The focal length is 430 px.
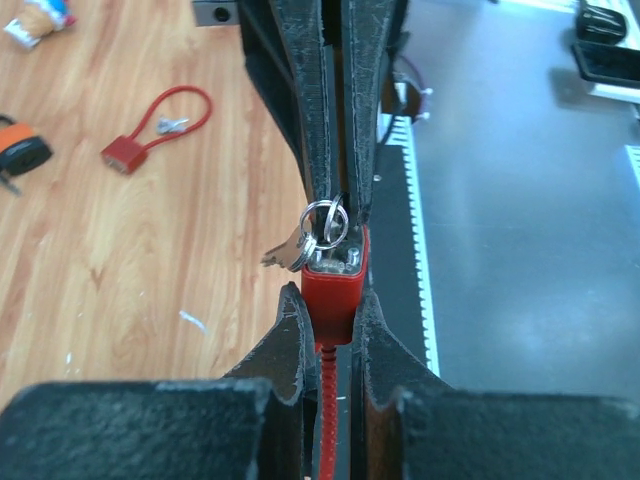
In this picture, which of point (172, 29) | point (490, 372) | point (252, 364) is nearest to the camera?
point (252, 364)

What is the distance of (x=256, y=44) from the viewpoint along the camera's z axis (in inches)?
6.01

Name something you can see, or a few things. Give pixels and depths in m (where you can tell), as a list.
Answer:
- spare key (283, 255): 0.130 m
- key ring (323, 222)

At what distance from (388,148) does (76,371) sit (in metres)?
0.40

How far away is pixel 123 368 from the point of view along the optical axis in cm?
38.4

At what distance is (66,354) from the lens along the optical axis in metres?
0.38

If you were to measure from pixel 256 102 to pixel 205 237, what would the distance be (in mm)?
188

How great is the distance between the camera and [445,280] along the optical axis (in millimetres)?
470

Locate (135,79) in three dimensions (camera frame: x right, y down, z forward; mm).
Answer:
(-215, -187, 513)

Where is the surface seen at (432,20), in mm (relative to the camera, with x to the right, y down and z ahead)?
(172, -335, 652)

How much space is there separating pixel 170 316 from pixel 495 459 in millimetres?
412

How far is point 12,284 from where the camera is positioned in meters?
0.40

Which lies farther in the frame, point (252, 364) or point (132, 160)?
point (132, 160)

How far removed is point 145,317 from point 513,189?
17.77 inches

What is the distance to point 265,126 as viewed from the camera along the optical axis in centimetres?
51.7

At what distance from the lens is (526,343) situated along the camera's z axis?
1.494 ft

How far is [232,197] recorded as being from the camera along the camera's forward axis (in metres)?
0.47

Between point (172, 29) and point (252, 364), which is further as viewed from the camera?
point (172, 29)
